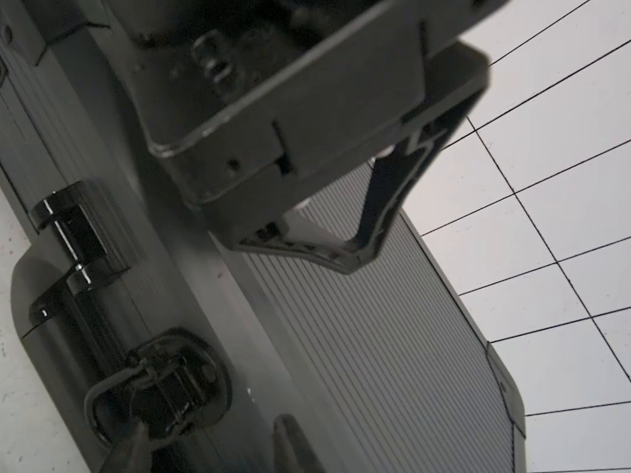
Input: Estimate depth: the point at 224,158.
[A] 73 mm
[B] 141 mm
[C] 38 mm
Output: [A]
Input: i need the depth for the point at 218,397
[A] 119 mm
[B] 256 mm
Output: [A]
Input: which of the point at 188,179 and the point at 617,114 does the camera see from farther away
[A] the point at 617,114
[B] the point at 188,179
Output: [A]
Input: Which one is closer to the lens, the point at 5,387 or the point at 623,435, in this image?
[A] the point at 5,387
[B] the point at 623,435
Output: [A]
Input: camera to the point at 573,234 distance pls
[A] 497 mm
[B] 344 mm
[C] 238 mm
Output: [A]
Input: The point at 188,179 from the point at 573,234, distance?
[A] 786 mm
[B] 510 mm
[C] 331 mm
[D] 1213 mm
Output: [B]
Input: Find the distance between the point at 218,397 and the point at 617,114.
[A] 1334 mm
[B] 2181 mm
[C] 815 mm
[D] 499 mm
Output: [D]
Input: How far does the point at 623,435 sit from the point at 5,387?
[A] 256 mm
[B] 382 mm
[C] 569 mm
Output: [C]
